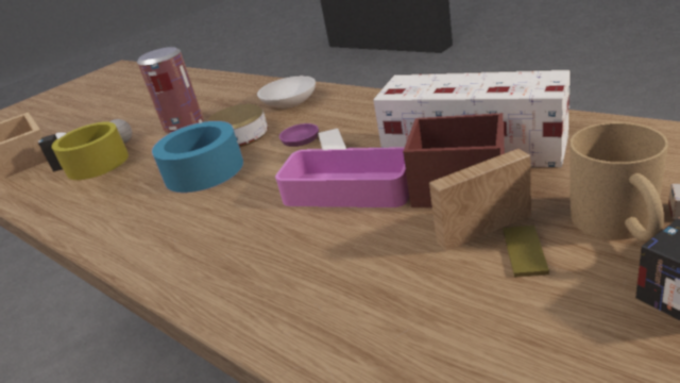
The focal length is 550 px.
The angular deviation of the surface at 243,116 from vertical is 88°.
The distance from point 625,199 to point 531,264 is 9.0 centimetres.
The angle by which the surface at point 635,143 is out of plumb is 0°.
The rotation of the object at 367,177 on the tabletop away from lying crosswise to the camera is 18°.
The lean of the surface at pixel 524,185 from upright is 0°.
